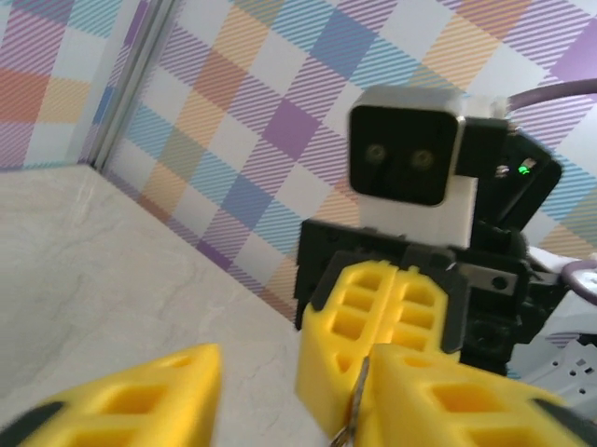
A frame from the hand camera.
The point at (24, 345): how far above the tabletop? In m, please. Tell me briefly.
It's 0.000 m up.

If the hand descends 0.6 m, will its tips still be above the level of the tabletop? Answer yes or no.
No.

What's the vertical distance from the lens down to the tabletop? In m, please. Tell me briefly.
It's 0.394 m up.

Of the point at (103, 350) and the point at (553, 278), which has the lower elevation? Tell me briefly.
It's the point at (103, 350).

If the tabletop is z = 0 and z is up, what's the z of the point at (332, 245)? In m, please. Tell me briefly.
It's 0.337 m up.

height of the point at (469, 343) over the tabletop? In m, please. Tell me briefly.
It's 0.340 m up.

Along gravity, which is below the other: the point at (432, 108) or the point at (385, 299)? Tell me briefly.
It's the point at (385, 299).

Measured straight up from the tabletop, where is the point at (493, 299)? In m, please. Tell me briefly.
Its height is 0.361 m.

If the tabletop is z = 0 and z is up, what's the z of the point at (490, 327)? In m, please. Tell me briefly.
It's 0.352 m up.

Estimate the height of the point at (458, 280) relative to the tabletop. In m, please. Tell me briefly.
Its height is 0.364 m.

